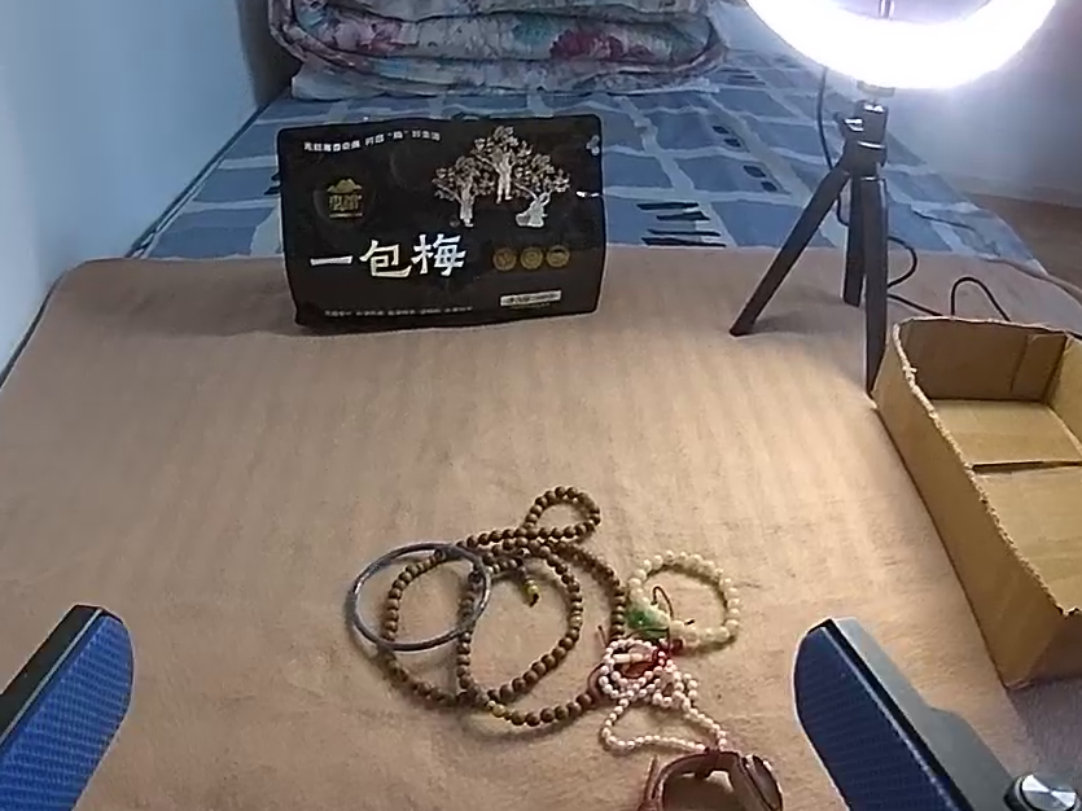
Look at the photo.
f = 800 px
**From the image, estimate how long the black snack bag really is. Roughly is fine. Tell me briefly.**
23 centimetres, roughly.

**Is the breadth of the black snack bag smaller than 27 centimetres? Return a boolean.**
True

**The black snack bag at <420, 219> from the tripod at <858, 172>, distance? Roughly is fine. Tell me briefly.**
Just about 32 centimetres.

